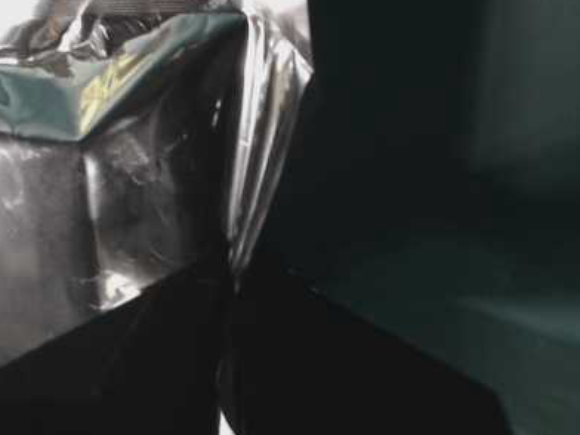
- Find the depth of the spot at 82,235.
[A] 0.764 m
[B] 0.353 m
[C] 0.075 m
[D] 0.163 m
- [D] 0.163 m
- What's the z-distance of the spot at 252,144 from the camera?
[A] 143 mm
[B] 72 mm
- [A] 143 mm
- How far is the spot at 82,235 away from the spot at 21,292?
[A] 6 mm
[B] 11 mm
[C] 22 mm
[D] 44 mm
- [C] 22 mm
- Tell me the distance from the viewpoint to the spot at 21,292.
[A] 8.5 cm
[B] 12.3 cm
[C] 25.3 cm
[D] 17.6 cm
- [D] 17.6 cm
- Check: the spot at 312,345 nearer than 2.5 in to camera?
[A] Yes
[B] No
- [B] No
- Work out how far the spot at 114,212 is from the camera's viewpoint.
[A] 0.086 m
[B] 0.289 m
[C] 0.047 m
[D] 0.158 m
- [D] 0.158 m
